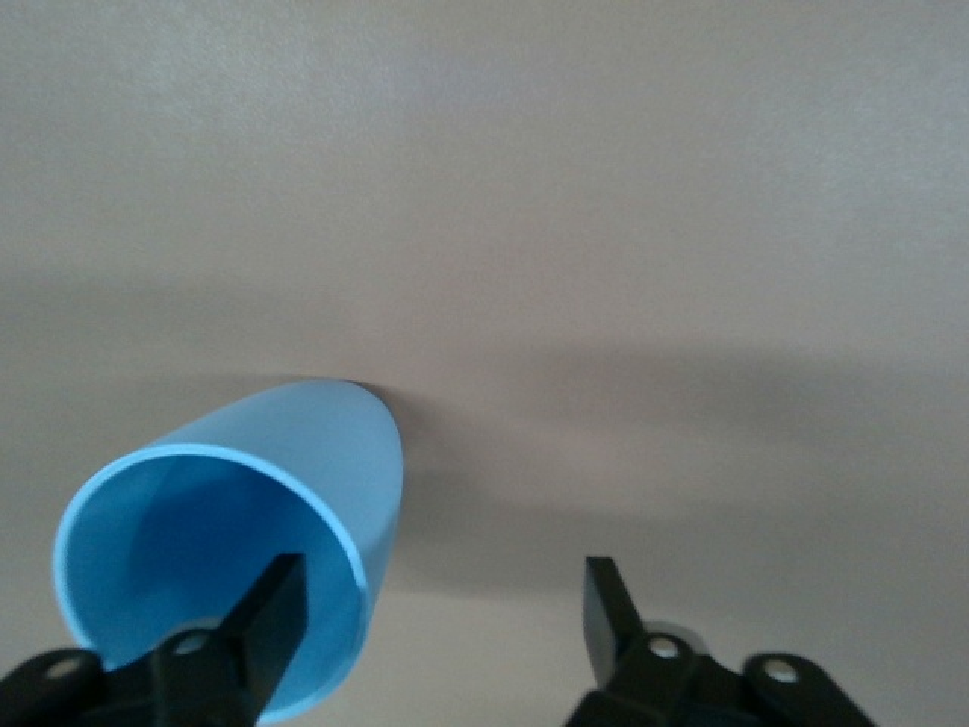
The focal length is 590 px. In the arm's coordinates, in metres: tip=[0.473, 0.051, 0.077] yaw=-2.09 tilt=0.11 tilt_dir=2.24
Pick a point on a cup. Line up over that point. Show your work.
Cup: pixel (243, 546)
Spot straight below the gripper: (468, 468)
Offset right in the image ≈ -0.076 m
Offset up in the image ≈ -0.011 m
Image right, in the arm's axes = (cos(yaw), sin(yaw)) = (cos(-2.09), sin(-2.09)) = (-0.496, -0.868)
Image up, in the arm's axes = (-sin(yaw), cos(yaw)) = (0.868, -0.496)
Move = offset right × image right + offset up × image up = -0.076 × (-0.496, -0.868) + (-0.011) × (0.868, -0.496) = (0.028, 0.071) m
Target = tip + move = (0.473, 0.051) + (0.028, 0.071) = (0.501, 0.122) m
Distance to move = √(0.028² + 0.071²) = 0.076 m
Lined up already (within 0.02 m)? 0.076 ≥ 0.02, so no
